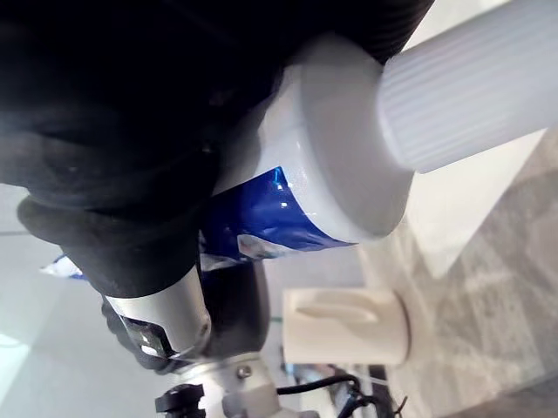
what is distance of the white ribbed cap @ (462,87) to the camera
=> I'd estimate 0.052 metres.
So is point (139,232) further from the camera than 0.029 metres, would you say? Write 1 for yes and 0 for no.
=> 1
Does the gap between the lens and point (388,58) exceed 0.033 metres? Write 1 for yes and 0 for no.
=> 1
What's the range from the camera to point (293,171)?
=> Close to 0.066 metres.
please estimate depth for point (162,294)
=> 0.085 metres from the camera.
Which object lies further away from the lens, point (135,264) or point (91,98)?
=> Point (135,264), by depth.
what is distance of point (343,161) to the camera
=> Roughly 0.062 metres from the viewpoint.
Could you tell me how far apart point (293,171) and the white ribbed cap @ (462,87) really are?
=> 0.038 metres
